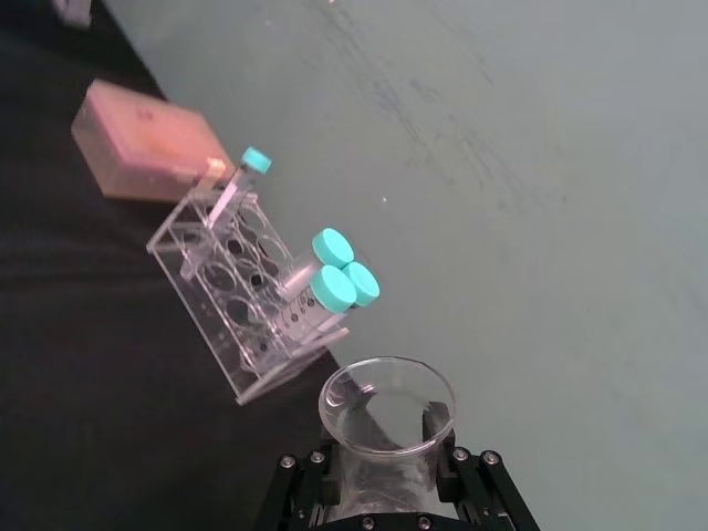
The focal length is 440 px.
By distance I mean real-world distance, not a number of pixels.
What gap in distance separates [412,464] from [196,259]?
278 mm

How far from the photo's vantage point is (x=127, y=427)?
277mm

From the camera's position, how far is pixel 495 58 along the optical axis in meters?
0.615

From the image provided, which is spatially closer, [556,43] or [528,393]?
[556,43]

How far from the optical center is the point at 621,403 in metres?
0.584

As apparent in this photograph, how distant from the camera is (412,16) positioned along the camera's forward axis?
666 mm

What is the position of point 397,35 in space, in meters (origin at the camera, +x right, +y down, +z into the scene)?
(0.069, -0.362, 0.680)

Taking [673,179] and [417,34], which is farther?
[417,34]

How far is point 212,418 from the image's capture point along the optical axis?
12.64 inches

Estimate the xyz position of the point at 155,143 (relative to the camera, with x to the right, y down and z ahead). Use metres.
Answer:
(-0.172, -0.107, 0.376)

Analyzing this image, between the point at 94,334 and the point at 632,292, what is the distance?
604 mm

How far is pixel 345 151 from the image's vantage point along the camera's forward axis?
74.1cm

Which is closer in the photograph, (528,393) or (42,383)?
(42,383)

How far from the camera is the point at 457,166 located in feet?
2.148

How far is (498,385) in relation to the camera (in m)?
0.657

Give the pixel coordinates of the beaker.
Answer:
(388, 401)

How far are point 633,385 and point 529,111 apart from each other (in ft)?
1.302

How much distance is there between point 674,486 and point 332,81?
77.7 centimetres
